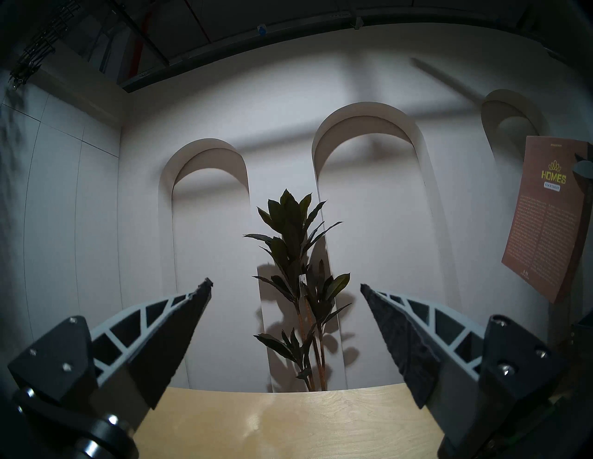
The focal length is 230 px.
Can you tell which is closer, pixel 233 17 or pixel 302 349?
pixel 302 349

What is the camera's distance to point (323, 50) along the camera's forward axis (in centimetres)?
168.9

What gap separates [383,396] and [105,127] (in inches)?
100.22

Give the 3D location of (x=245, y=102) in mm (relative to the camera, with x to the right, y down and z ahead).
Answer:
(-364, -1007, 1738)

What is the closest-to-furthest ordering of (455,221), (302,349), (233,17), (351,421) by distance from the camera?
(351,421) → (302,349) → (455,221) → (233,17)

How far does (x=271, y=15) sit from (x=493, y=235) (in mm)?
3840

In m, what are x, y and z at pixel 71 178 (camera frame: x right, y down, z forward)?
(-1.586, -0.356, 1.359)

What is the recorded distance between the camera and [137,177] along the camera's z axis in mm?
1805

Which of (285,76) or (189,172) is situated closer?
(285,76)

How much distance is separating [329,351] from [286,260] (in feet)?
2.198

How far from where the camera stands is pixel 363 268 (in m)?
1.611

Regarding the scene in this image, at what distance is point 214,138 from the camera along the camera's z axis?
173.9cm

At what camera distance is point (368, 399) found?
0.498 m

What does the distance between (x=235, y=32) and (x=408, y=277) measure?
411.6 cm

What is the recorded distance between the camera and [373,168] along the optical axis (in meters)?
1.686

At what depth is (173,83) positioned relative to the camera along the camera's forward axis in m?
1.899

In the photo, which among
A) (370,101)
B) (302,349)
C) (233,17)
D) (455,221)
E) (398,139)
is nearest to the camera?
(302,349)

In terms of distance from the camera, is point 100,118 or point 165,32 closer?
point 100,118

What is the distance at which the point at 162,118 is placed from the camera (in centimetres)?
185.7

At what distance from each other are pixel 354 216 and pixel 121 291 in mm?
1968

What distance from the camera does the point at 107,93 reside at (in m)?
1.678

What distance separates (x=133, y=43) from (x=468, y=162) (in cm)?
436.4

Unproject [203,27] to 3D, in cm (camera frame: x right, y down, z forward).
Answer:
(-135.0, -310.1, 293.4)
